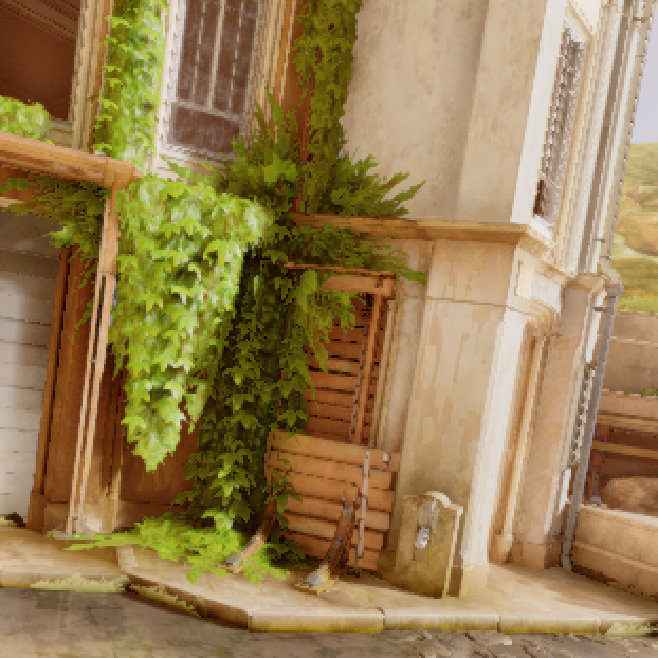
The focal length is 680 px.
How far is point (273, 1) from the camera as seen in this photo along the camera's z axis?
31.9 ft

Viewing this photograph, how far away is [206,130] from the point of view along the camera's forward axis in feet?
50.1

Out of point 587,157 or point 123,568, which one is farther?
point 587,157

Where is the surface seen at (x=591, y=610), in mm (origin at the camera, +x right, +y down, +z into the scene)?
(3359, 3629, 8282)

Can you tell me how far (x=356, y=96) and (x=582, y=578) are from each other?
768 centimetres

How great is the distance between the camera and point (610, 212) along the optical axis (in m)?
10.8

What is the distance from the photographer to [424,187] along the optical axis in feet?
29.9

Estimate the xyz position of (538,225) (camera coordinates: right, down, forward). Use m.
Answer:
(2.98, -1.39, 10.11)

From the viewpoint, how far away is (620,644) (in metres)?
7.69

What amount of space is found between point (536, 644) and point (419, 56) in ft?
24.2

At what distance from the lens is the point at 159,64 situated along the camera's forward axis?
9042 millimetres

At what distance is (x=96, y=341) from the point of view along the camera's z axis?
28.1ft

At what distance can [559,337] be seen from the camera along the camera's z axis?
10.5 m

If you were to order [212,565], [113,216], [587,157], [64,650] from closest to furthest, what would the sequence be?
[64,650] → [212,565] → [113,216] → [587,157]

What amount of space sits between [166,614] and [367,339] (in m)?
4.35

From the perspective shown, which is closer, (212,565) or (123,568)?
(123,568)

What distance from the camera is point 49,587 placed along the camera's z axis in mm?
6640

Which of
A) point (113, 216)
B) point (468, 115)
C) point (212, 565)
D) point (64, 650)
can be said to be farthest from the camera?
point (468, 115)

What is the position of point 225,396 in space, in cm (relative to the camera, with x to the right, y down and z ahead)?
(-140, 96, 903)

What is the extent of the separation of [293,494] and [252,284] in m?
2.85

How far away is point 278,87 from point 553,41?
348 cm

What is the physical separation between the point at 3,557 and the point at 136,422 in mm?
2205
